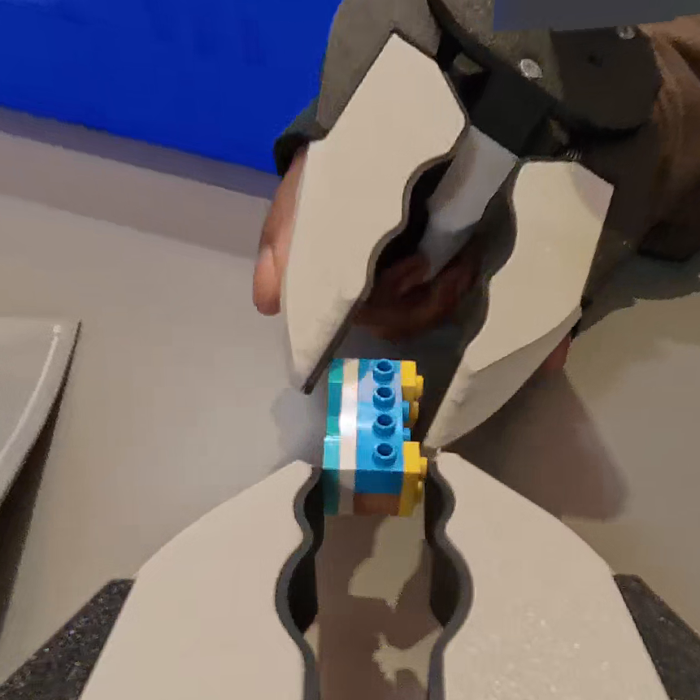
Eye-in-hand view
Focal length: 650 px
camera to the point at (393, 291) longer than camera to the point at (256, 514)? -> Yep.
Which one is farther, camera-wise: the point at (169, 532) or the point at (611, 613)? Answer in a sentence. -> Comparing how far the point at (169, 532) and the point at (611, 613) are from the camera, the farther is the point at (169, 532).
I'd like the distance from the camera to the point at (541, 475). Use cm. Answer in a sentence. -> The distance between the lens and the point at (541, 475) is 23.4 cm.
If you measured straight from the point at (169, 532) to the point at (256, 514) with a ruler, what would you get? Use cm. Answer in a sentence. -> The Euclidean distance from the point at (169, 532) to the point at (256, 514) measures 10.8 cm.
